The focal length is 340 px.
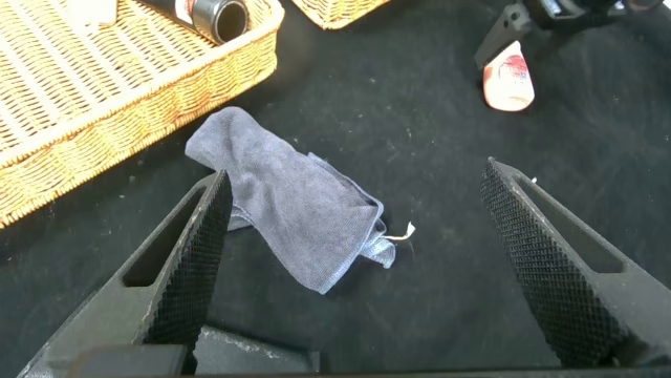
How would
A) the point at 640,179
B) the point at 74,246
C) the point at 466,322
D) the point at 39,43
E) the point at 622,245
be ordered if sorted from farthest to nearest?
the point at 640,179
the point at 622,245
the point at 39,43
the point at 466,322
the point at 74,246

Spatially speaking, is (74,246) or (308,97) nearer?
(74,246)

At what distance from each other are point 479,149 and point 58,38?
17.39 inches

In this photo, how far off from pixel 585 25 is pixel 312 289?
0.36m

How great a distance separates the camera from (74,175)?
267 millimetres

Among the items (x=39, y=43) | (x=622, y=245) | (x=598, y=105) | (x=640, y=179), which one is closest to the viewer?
(x=39, y=43)

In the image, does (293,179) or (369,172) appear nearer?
(293,179)

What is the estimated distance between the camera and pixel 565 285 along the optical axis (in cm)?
8.1

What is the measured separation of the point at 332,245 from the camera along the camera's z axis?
249 millimetres

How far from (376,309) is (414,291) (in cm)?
3.8

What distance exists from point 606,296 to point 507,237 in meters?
0.04

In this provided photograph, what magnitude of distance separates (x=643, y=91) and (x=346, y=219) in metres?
0.49

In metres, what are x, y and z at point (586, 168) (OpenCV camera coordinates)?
(0.299, -0.022, 0.389)

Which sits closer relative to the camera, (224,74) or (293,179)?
(293,179)

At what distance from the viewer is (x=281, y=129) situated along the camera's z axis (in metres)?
0.34

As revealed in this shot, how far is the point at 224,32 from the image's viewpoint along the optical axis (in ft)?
1.05

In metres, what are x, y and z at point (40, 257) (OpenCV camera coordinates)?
(-0.218, 0.053, 0.253)

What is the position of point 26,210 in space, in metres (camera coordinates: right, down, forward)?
(-0.234, 0.018, 0.259)

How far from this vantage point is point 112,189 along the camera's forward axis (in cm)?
28.2

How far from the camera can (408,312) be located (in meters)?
0.29

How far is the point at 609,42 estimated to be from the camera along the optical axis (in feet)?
1.61

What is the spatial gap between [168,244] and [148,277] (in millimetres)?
11

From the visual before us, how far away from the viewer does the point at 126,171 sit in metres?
0.29
